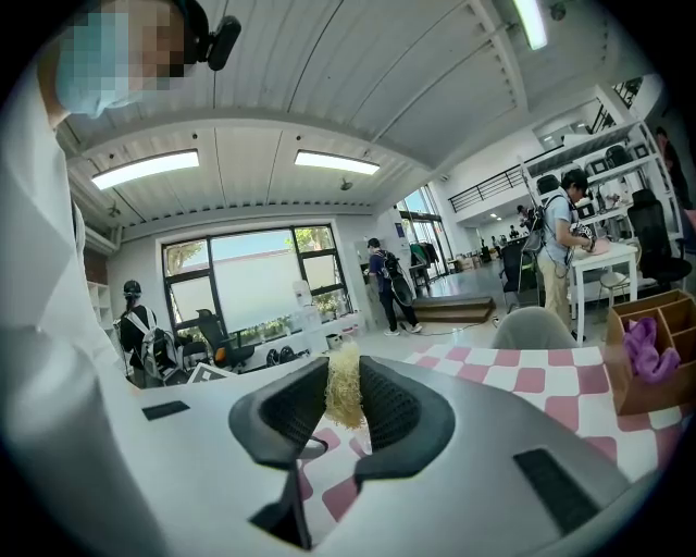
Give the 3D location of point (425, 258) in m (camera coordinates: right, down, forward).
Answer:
(2.336, -0.521, 4.489)

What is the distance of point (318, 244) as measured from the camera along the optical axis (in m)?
3.71

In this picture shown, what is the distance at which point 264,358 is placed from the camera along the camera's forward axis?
2303 mm

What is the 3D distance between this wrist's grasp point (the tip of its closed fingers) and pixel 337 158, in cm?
218.7

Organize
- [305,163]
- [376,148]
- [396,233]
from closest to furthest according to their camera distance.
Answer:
[305,163], [376,148], [396,233]

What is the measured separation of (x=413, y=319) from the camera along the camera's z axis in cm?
255.4

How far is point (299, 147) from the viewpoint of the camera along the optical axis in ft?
5.79

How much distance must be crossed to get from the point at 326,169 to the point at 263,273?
2.22 m

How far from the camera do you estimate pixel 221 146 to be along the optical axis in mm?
1298

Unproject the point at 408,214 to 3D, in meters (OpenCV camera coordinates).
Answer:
(2.003, -1.956, 4.870)

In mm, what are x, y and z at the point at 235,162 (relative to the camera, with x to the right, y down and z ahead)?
(-1406, -1456, 1625)

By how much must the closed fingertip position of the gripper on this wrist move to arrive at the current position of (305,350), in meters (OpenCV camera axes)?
(-0.718, 1.289, 2.661)

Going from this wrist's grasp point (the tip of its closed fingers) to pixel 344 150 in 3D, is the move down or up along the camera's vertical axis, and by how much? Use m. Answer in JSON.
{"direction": "up", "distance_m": 1.857}

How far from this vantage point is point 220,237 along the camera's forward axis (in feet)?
8.89

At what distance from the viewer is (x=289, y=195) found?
280.6 cm

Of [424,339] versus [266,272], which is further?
[266,272]

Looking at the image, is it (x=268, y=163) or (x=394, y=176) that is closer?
(x=268, y=163)

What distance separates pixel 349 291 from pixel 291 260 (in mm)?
1440

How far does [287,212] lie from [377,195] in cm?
212.9

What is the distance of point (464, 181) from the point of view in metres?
4.27

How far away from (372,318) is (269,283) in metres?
2.13

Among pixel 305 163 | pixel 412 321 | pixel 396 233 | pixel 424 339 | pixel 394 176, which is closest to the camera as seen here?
pixel 305 163

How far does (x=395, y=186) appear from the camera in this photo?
3.32m

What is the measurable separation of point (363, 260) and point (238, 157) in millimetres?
2672

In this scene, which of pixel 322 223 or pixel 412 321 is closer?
pixel 412 321

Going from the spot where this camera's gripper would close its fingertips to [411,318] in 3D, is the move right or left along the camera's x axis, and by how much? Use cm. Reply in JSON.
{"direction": "right", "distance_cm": 109.4}

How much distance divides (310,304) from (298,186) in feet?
6.81
